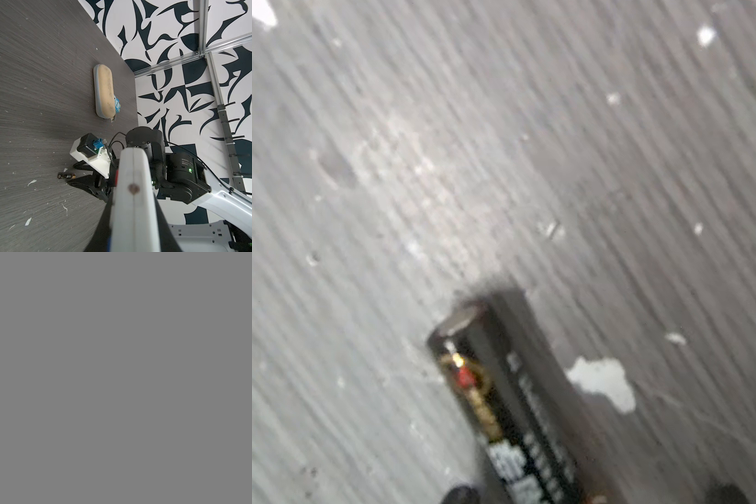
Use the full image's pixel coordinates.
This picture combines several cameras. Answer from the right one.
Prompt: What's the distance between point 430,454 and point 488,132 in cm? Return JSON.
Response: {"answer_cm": 5.2}

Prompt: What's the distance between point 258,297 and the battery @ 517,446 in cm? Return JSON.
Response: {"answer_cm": 4.7}

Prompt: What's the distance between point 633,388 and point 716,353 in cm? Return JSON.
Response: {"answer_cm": 1.4}

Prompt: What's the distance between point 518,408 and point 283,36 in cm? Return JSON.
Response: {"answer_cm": 5.9}

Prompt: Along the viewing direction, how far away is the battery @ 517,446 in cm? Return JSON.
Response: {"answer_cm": 9.2}

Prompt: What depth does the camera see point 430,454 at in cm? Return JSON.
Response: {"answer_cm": 10.8}

